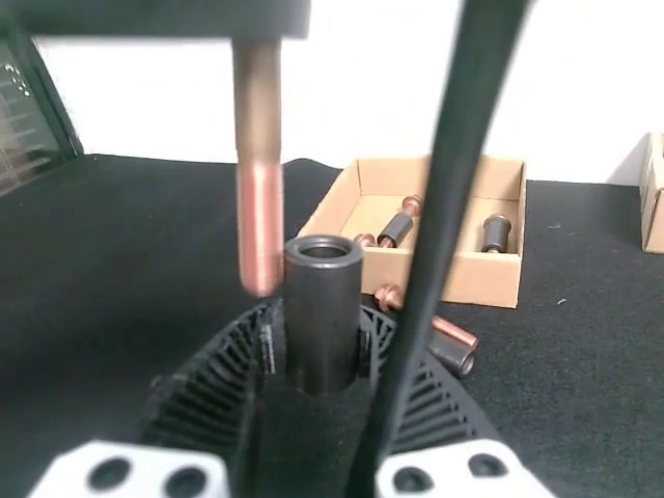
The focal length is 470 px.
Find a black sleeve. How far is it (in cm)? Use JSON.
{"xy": [322, 306], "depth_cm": 10.7}
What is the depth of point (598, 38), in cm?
34.5
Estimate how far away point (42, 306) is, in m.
0.383
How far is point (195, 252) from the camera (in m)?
0.411
